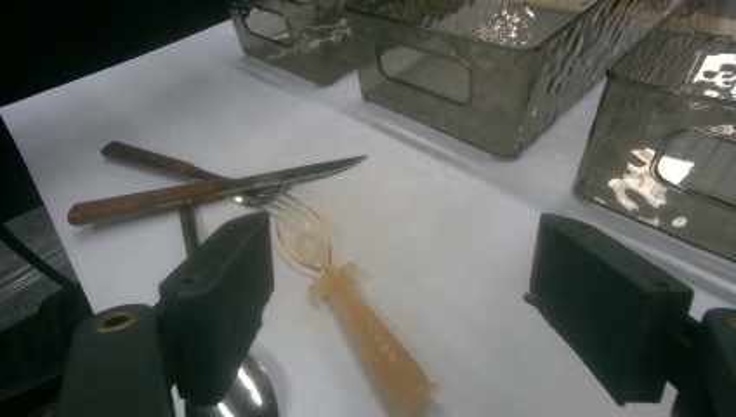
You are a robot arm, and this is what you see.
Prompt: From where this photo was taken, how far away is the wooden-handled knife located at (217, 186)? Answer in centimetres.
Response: 26.2 centimetres

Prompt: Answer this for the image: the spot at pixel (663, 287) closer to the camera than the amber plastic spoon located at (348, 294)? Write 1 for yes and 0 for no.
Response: 1

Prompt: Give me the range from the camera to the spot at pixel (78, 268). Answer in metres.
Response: 0.237 metres

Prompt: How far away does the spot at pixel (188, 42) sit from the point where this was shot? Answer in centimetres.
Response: 48.8 centimetres

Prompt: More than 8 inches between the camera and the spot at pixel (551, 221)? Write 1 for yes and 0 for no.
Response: 0

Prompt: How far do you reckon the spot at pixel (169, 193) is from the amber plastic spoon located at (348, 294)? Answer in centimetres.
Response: 15.2 centimetres

